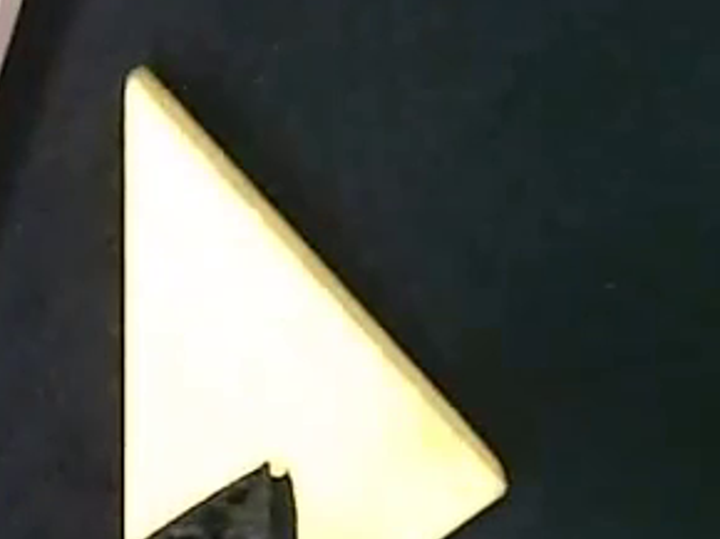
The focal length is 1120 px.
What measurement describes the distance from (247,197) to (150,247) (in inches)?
0.54

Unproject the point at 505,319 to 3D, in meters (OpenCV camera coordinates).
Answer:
(0.019, 0.006, 0.145)

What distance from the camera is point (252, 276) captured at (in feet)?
0.46

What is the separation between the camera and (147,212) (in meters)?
0.14

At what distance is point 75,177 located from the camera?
14.0 cm

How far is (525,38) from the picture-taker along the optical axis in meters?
0.14

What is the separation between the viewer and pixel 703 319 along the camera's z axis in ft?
0.48

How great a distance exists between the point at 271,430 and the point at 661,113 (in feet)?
0.21

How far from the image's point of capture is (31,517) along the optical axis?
0.15 metres

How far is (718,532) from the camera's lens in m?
0.15

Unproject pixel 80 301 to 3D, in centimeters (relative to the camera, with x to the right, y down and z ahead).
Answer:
(-3.6, 0.4, 14.5)

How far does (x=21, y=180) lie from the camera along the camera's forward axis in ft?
0.46

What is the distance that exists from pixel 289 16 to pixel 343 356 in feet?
0.14

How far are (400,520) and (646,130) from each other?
2.37 inches

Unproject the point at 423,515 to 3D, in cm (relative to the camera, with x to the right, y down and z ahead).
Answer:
(0.9, 3.3, 15.1)

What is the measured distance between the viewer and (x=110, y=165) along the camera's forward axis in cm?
13.9

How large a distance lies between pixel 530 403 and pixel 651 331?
1.8 cm

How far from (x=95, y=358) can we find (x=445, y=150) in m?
0.05
